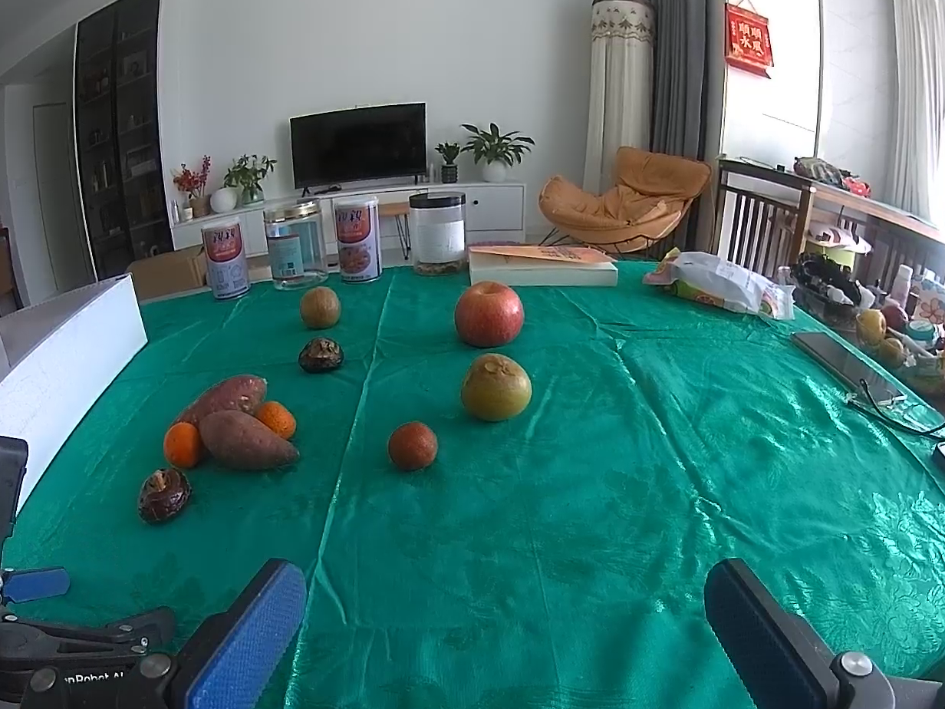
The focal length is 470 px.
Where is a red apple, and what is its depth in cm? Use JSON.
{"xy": [488, 314], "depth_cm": 43.0}
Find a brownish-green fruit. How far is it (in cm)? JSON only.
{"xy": [497, 391], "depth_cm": 33.4}
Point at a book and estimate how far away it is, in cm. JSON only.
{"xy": [497, 263], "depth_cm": 62.2}
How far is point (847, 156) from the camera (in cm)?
208.5
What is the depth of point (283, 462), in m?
0.292
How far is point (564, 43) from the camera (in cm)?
227.6
